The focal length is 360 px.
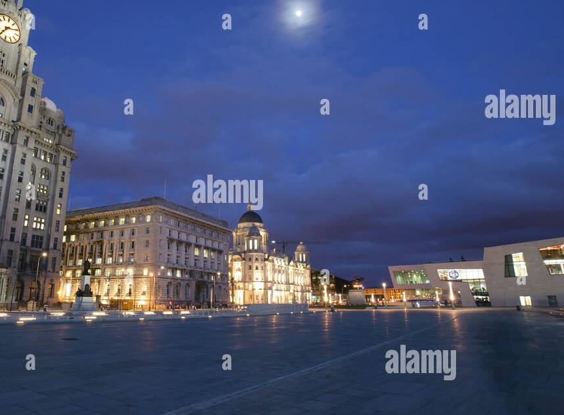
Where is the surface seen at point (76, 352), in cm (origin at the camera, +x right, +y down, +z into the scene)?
(-746, 527, 1162)

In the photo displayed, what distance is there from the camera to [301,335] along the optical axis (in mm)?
20345

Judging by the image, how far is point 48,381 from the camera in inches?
290

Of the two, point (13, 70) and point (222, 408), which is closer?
point (222, 408)

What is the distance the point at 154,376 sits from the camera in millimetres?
8478

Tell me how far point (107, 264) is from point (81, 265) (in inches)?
293

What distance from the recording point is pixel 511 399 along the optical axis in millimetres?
7517

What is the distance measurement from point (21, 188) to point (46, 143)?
1033 centimetres

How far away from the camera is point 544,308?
3014 inches

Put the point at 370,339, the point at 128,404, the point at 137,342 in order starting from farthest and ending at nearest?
the point at 370,339, the point at 137,342, the point at 128,404

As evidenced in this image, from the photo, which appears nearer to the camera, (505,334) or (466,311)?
(505,334)

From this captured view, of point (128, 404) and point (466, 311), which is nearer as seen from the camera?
point (128, 404)

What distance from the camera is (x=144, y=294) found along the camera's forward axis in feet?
215

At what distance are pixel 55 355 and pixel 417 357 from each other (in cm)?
1231

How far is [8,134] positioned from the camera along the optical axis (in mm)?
55646

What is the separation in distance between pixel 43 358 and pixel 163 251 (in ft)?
204

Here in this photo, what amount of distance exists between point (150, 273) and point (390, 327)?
52457mm

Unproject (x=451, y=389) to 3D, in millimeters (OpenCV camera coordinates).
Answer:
(3615, 4017, 8295)

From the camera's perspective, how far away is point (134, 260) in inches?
2721

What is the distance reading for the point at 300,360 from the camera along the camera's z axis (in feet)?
37.9

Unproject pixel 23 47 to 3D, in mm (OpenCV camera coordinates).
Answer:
(-48787, -30156, 61560)

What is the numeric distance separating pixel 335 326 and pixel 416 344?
478 inches

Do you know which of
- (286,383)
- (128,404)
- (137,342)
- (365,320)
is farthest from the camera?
(365,320)
